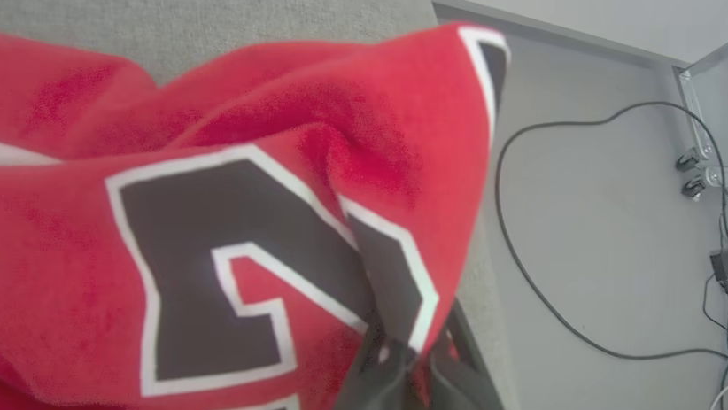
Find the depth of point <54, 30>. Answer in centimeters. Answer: Roughly 18.9 centimeters.
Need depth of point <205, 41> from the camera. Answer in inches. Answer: The depth is 8.4 inches.
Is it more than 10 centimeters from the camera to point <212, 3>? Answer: yes
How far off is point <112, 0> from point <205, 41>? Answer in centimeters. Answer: Estimated: 4.0 centimeters.
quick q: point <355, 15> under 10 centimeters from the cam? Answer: no
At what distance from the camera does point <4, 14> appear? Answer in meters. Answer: Around 0.183 meters.
